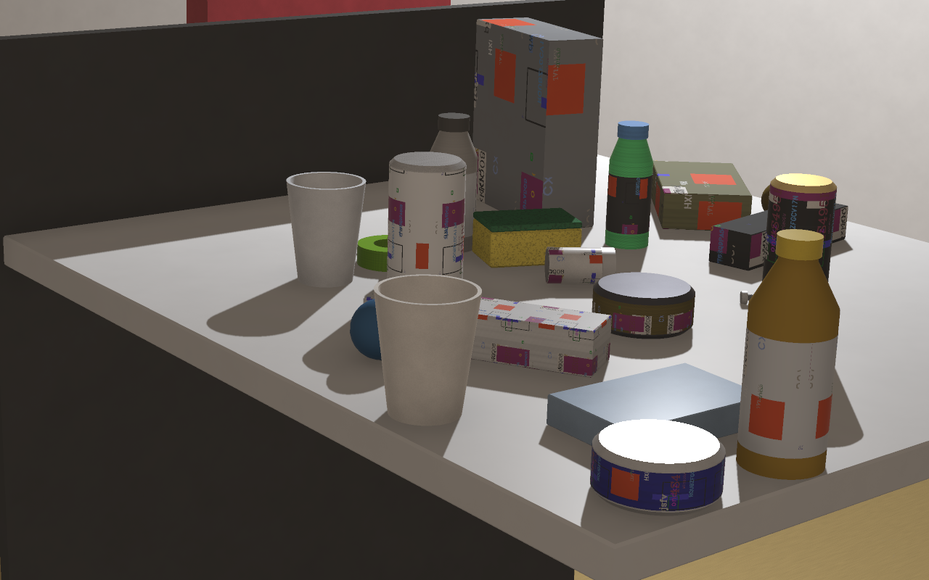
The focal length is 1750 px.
Between the point at 280,481 and the can at 657,467, what's closest to the camera?
Options: the point at 280,481 | the can at 657,467
Answer: the can at 657,467
Could you check which is nearer to the camera, the point at 394,414 or the box at 698,194?
Options: the box at 698,194 | the point at 394,414
Answer: the point at 394,414
Estimate depth: the point at 673,528.
Options: 5 ft | 4 ft
Answer: 4 ft
depth of the point at 403,349
Options: 4 ft | 34 ft | 8 ft | 17 ft
Answer: 4 ft
Depth estimate for the point at 787,141, please.
Options: 27 ft | 49 ft | 15 ft | 90 ft
Answer: 15 ft
Which has more distance from the camera: the point at 613,485 or the point at 746,267?
Options: the point at 613,485 | the point at 746,267
Answer: the point at 746,267
